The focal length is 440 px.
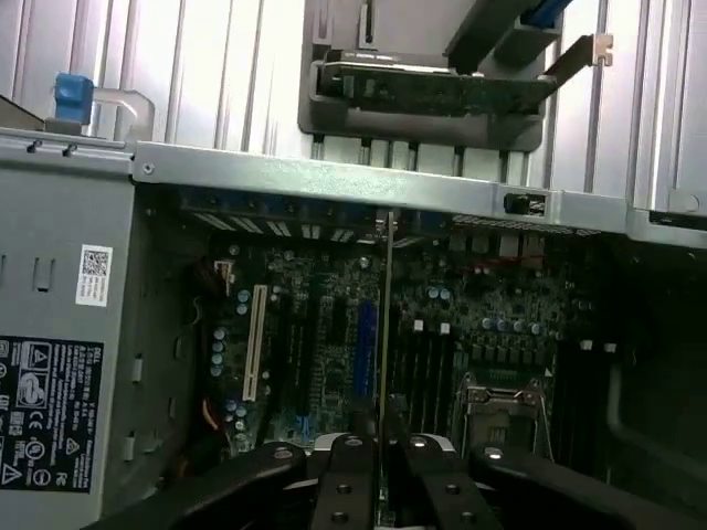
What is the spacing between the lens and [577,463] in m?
0.352

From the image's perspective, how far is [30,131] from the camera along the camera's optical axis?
0.182m

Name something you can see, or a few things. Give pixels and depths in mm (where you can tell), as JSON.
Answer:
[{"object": "ram", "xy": [387, 320]}, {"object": "CPU socket", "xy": [497, 403], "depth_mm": 347}]

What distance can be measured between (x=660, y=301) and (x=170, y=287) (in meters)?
0.338

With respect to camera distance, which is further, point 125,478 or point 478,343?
point 478,343

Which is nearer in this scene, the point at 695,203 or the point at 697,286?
the point at 697,286

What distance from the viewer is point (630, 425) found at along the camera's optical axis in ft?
1.109

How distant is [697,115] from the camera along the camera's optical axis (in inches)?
15.43

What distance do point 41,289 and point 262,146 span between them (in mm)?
212

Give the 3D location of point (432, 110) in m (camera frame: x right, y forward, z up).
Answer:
(0.061, 0.332, 0.122)

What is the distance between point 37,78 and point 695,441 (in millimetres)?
543

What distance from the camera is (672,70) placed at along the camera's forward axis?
15.40 inches

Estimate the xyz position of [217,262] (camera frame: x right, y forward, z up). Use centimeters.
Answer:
(-9.7, 31.2, 0.6)

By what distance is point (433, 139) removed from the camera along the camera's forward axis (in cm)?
36.8

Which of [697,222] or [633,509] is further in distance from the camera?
[697,222]

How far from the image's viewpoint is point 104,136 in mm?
343

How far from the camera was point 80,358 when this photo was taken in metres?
0.186

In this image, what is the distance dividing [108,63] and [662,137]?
48.0 cm
